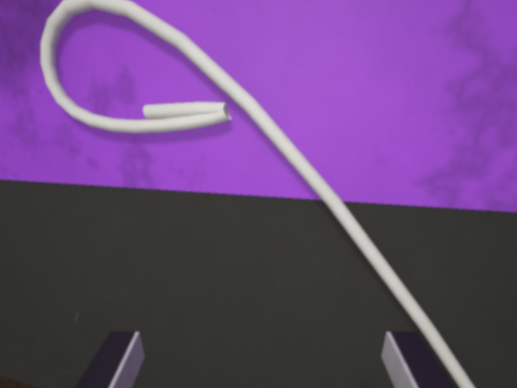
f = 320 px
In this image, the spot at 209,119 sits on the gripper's left.
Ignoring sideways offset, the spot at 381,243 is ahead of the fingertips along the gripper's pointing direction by 2.1 in.
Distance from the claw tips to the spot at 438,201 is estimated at 3.5 in.
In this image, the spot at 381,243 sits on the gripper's right.
